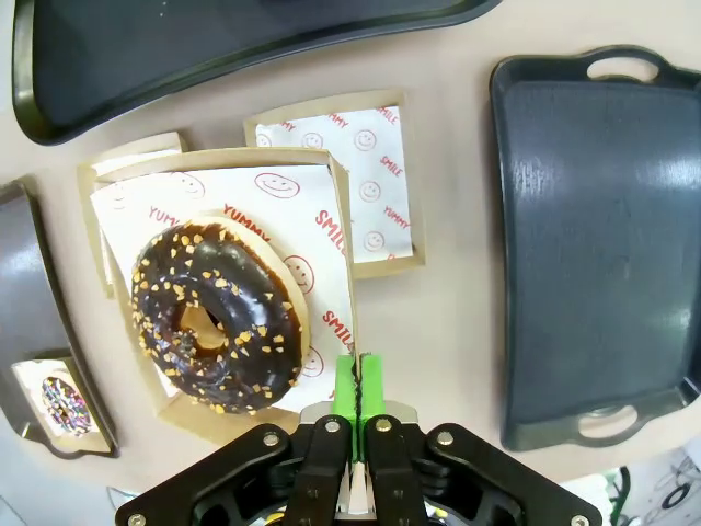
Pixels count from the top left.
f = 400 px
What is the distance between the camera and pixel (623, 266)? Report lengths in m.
0.330
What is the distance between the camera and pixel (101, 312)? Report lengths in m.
0.398
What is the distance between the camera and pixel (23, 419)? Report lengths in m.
0.481
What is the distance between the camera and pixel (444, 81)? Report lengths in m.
0.301
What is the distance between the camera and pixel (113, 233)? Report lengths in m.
0.155
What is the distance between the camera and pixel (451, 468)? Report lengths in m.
0.089
